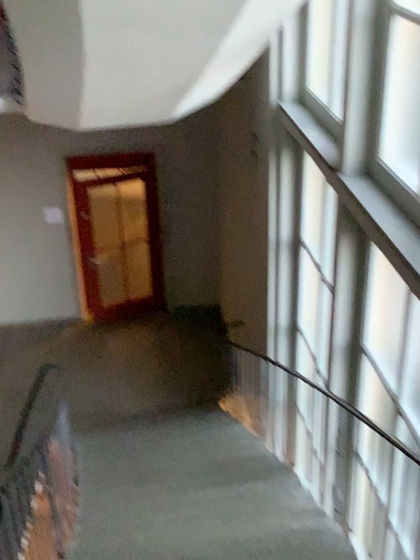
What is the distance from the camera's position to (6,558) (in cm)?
285

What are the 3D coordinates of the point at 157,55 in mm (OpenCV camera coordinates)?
(-290, -1236, 4057)

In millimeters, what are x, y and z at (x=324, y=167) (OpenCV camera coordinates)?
(747, -733, 4768)

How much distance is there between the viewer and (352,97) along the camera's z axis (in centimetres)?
419

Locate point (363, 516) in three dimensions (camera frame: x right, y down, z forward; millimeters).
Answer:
(901, 1387, 4369)

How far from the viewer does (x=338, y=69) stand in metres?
4.21

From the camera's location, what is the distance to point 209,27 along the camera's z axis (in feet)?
12.0

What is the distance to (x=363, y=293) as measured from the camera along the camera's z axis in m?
4.80

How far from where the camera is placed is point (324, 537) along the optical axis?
14.8 ft

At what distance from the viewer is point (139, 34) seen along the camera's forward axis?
145 inches

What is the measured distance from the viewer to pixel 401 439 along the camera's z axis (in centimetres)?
450

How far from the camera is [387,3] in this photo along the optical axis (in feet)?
12.7
